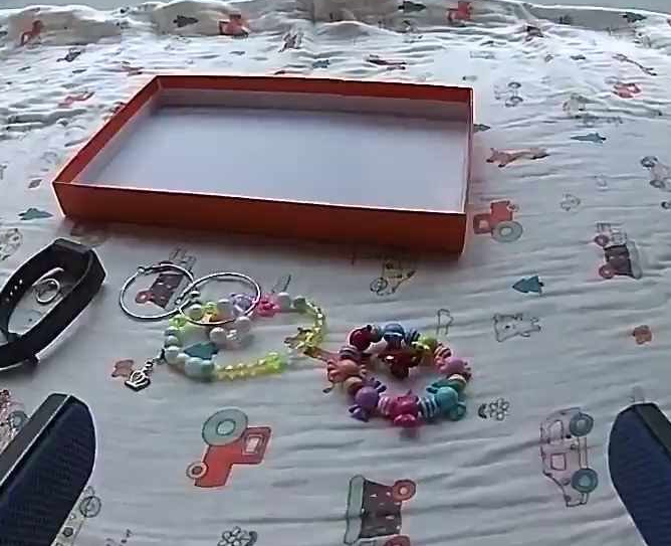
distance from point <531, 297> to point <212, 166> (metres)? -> 0.269 m.
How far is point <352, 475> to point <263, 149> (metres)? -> 0.303 m.
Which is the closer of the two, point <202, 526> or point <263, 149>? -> Point <202, 526>.
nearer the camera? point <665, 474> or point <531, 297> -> Point <665, 474>.
